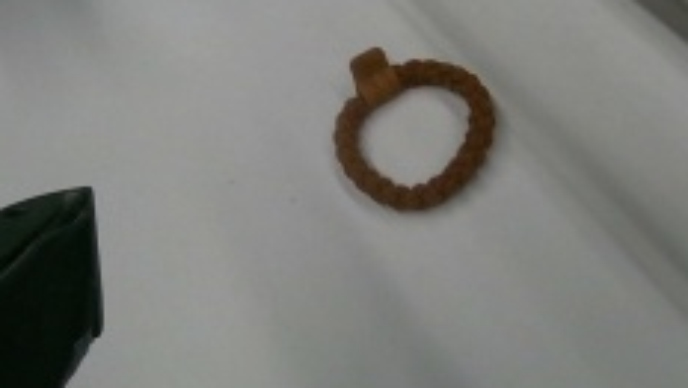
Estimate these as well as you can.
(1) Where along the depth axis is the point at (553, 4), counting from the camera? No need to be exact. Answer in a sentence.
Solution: The point at (553, 4) appears at a camera distance of 9in.
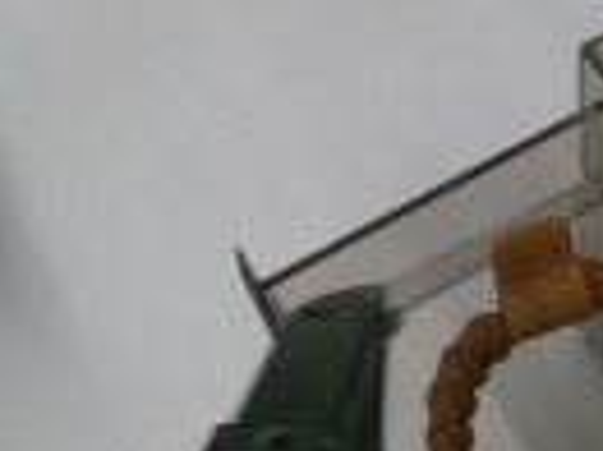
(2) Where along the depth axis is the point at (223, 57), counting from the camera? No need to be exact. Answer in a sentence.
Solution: The point at (223, 57) appears at a camera distance of 12in.
